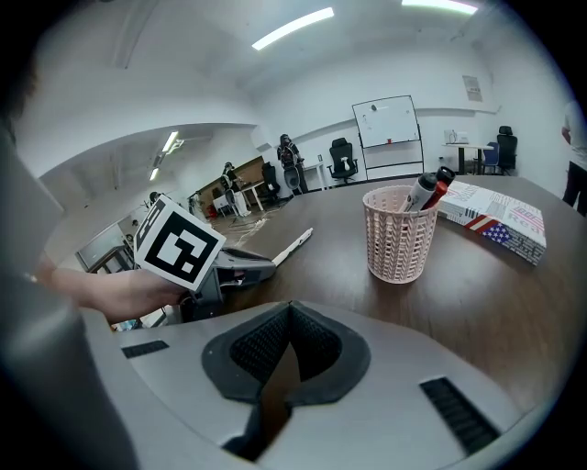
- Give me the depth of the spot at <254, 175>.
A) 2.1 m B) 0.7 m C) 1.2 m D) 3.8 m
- D
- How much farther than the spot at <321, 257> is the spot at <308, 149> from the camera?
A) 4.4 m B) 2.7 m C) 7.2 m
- B
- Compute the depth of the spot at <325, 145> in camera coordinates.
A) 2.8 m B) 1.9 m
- A
